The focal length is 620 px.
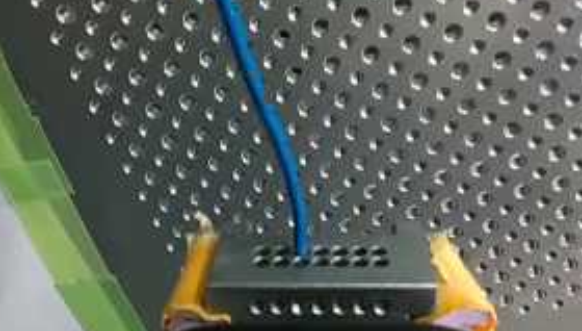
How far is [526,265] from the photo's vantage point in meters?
0.373

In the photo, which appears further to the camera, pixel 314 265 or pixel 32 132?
pixel 32 132

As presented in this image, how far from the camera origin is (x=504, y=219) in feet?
1.169

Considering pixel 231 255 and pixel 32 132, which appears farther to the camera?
pixel 32 132

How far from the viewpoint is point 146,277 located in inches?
16.11

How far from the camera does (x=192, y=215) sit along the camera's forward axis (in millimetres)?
377

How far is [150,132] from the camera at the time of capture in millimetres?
348

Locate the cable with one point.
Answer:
(254, 92)

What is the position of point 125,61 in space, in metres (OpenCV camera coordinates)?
(-0.085, -0.053, 0.325)

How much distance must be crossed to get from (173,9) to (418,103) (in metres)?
0.131

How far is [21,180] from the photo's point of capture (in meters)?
0.374

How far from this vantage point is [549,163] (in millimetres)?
333

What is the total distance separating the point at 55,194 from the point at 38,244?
0.148 ft

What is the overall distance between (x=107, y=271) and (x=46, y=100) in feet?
0.405

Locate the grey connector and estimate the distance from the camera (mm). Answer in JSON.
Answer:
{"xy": [323, 279], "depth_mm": 112}

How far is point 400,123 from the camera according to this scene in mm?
329

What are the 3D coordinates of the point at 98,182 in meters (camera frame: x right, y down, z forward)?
(-0.112, 0.010, 0.370)

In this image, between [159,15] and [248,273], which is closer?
[248,273]

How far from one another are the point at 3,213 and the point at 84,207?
2.14 inches
